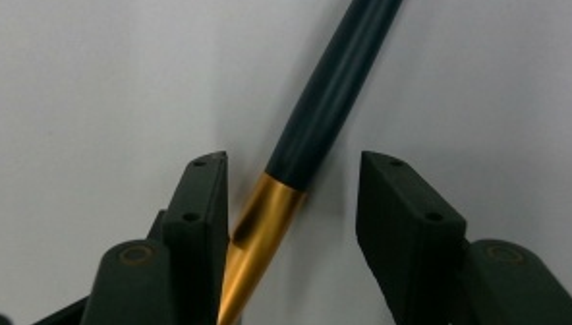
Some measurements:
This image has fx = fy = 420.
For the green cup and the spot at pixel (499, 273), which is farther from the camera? There isn't a green cup in this view.
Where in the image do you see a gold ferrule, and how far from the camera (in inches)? (261, 235), 4 inches
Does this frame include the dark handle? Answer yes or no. yes
